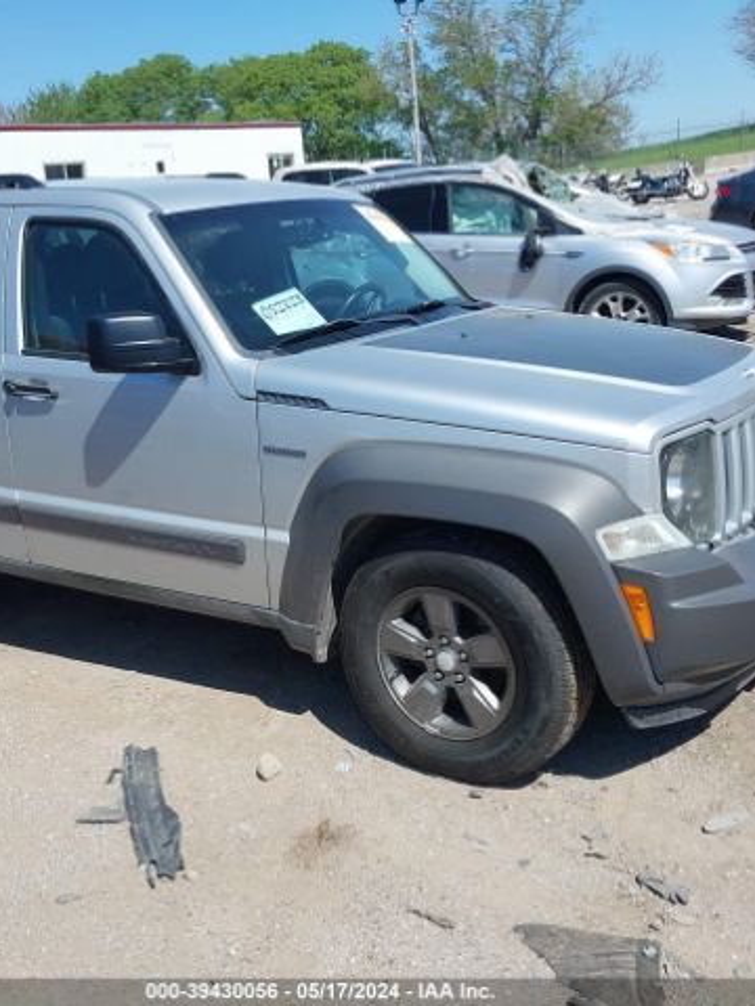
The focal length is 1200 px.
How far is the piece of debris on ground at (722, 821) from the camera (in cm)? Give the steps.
Edge pixels: (701, 828), (749, 816)
Physical size: about 15.3 cm
Size in pixels = sqrt((749 - 701)^2 + (828 - 816)^2) = 49 px
Distance = focal length * physical size / size in pixels = 1200 * 15.3 / 49 = 374.7 cm
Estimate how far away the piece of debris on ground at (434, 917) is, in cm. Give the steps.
Edge pixels: (407, 910), (455, 926)
Physical size: about 14.2 cm
Size in pixels = sqrt((455 - 407)^2 + (926 - 910)^2) = 51 px
Distance = focal length * physical size / size in pixels = 1200 * 14.2 / 51 = 334.1 cm
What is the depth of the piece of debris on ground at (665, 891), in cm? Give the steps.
Edge pixels: (636, 874), (688, 902)
Physical size: about 16.7 cm
Size in pixels = sqrt((688 - 636)^2 + (902 - 874)^2) = 59 px
Distance = focal length * physical size / size in pixels = 1200 * 16.7 / 59 = 339.7 cm
